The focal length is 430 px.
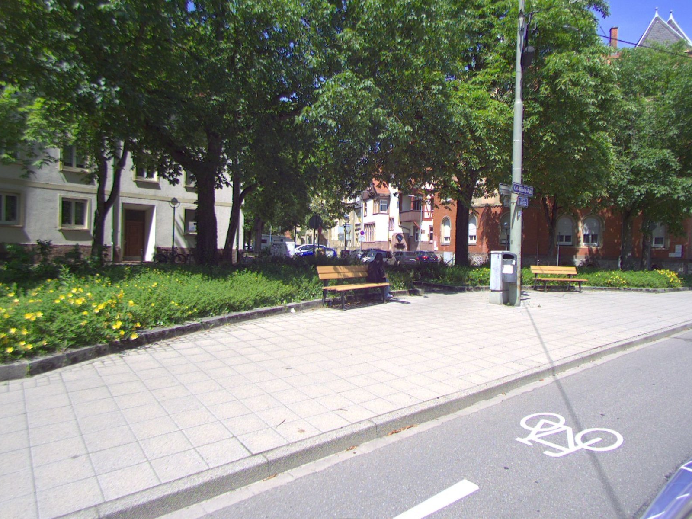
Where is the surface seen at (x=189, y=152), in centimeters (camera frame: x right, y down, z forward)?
(-429, -282, 1178)

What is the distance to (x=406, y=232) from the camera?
58.1m

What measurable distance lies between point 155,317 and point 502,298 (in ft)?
27.1

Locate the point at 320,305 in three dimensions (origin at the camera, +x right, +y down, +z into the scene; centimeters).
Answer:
(-52, 92, 890)

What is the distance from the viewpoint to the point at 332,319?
295 inches

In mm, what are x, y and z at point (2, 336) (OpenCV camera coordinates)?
(-3289, 708, 4152)

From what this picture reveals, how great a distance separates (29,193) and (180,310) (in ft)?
68.9

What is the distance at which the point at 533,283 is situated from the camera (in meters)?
15.3

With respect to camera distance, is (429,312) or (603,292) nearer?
(429,312)

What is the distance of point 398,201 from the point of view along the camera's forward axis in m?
57.9

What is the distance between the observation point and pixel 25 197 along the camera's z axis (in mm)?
21529

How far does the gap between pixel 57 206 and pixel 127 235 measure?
4.13 metres

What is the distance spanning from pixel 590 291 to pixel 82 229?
24.6 m

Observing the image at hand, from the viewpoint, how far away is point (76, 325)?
475 cm

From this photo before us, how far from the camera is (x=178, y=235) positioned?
89.9 ft

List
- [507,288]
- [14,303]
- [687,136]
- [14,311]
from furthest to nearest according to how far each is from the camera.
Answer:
[687,136] → [507,288] → [14,303] → [14,311]

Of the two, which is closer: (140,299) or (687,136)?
(140,299)

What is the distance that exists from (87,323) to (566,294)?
13.1 meters

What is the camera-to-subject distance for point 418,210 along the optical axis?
54526mm

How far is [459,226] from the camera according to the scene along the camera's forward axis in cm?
1998

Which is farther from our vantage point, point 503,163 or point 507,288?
point 503,163

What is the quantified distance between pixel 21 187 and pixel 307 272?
19038 millimetres

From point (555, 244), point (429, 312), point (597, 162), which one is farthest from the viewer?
point (555, 244)
